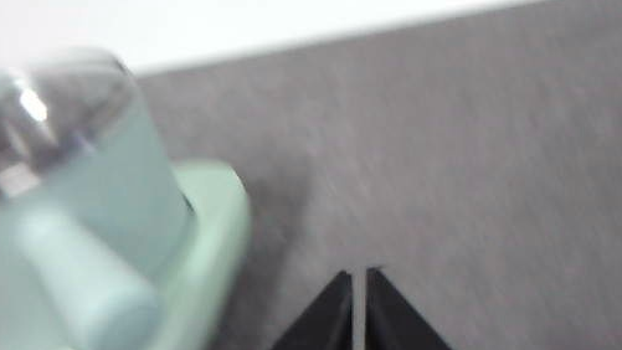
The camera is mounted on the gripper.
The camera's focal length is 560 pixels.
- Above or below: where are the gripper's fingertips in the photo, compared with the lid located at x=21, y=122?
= below
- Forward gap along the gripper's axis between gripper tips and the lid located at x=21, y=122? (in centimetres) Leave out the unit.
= 16.8
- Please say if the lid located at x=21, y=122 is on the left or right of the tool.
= left
